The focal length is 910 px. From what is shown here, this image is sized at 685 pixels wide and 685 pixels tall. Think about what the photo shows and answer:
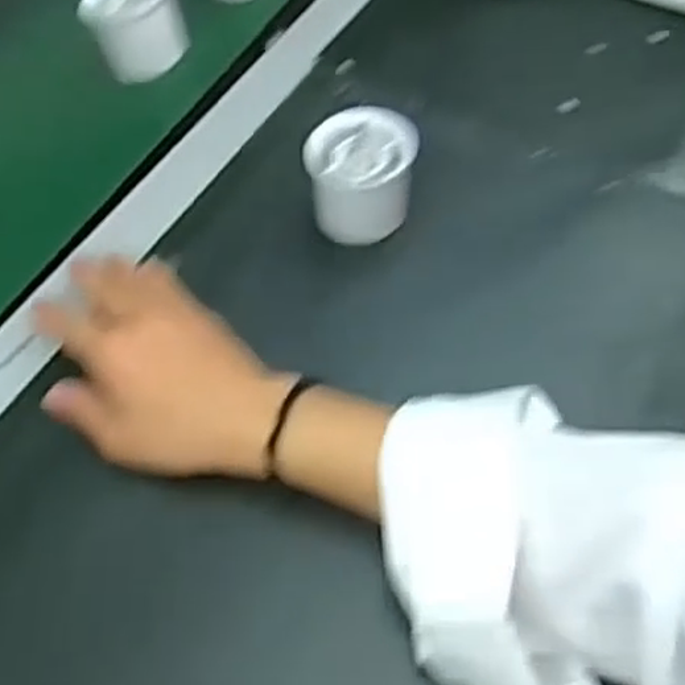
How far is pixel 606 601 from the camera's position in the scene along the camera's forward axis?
0.355 metres

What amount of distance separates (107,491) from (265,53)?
333 millimetres

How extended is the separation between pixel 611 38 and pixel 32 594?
1.638 feet

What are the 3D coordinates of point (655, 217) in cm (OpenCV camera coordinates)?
(18.2, -7.4, 53.4)

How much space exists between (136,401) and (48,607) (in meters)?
0.101

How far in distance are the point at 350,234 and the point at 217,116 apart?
0.143m

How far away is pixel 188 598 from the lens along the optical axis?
0.455 meters

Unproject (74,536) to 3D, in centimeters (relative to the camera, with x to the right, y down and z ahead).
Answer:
(-12.7, 9.0, 44.3)

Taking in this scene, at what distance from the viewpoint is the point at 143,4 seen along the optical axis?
1.918 ft

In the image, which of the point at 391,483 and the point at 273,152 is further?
the point at 273,152

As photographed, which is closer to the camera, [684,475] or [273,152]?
[684,475]

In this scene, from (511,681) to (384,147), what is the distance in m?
0.276

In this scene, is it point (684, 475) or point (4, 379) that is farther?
point (4, 379)

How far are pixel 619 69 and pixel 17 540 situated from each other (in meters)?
0.470

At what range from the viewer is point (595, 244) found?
1.759 feet

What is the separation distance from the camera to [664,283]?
1.699 feet

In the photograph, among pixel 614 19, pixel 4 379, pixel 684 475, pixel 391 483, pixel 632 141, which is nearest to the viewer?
pixel 684 475

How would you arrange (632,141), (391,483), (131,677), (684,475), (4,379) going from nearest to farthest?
(684,475), (391,483), (131,677), (4,379), (632,141)

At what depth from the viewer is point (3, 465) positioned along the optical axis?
1.513 feet

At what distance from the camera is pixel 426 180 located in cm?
56.3

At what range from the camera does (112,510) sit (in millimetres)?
449

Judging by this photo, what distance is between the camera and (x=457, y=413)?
15.90 inches

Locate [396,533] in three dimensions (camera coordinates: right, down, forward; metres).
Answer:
(0.022, 0.077, 0.391)
